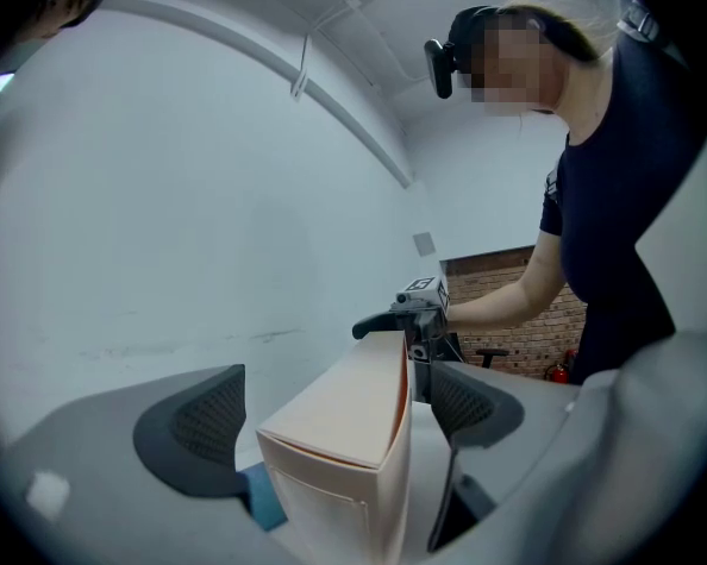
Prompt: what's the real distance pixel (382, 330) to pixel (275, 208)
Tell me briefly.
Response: Roughly 44.4 centimetres in a straight line.

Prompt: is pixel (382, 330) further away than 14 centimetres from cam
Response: Yes.

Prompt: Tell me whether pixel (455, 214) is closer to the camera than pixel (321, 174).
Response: No.

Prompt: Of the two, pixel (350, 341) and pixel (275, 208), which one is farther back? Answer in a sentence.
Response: That would be pixel (350, 341).

